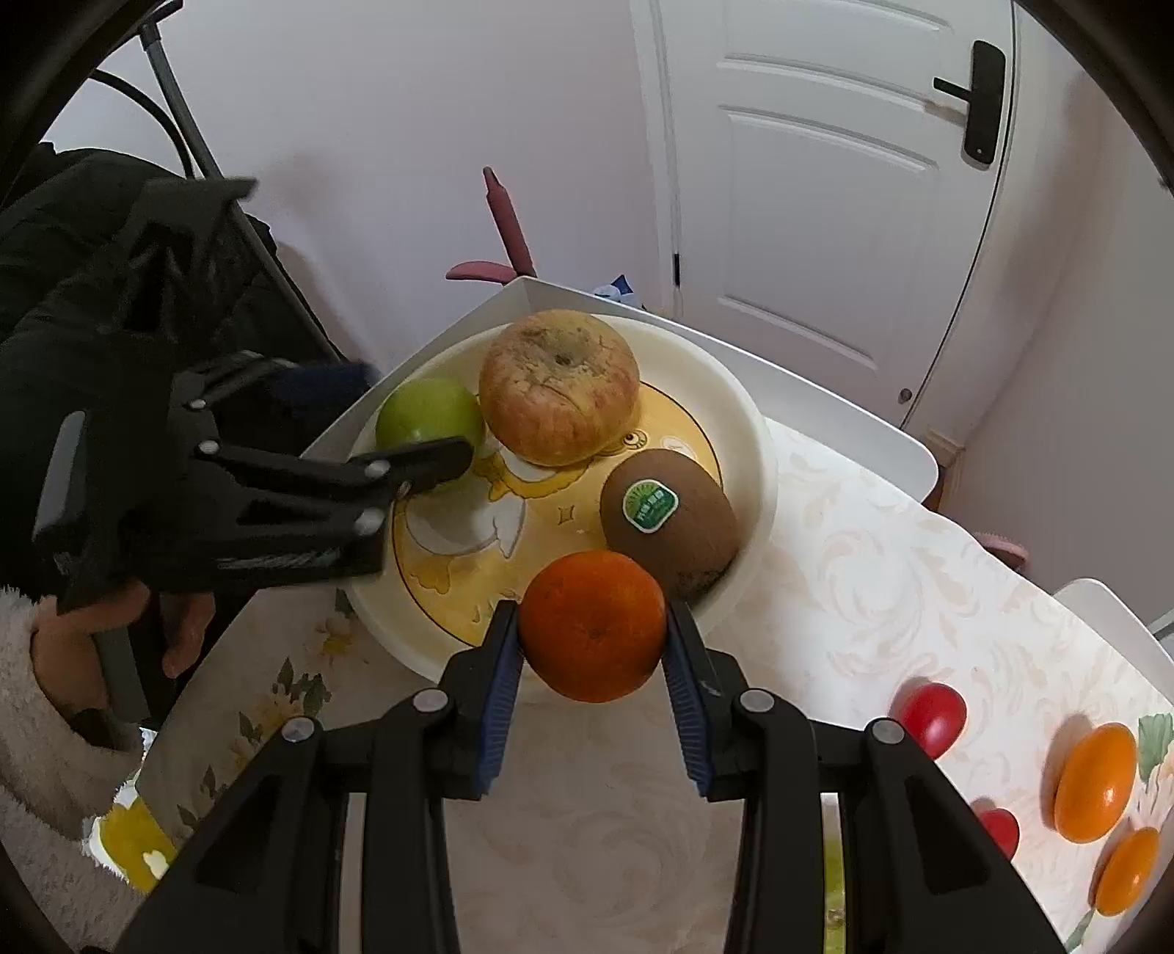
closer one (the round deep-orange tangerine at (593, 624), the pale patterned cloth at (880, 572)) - the round deep-orange tangerine
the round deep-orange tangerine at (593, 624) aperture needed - 1.4 in
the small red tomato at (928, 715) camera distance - 4.7 in
